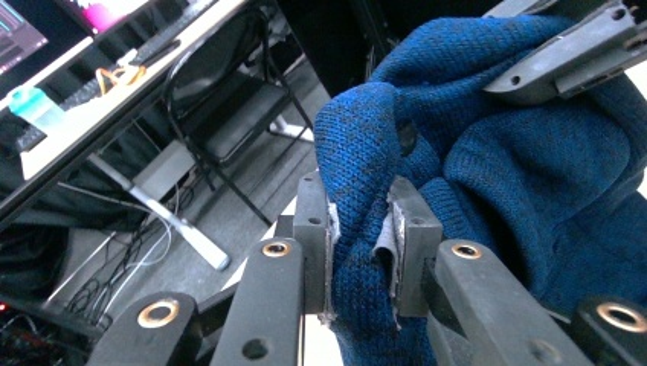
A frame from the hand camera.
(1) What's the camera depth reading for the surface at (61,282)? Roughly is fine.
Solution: 1.8 m
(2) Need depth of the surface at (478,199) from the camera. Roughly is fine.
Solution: 0.1 m
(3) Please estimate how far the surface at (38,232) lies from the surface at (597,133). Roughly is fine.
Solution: 2.2 m
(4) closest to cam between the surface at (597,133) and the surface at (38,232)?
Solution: the surface at (597,133)
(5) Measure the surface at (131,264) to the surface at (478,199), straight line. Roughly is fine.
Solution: 2.1 m
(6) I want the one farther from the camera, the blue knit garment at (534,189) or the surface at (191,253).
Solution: the surface at (191,253)
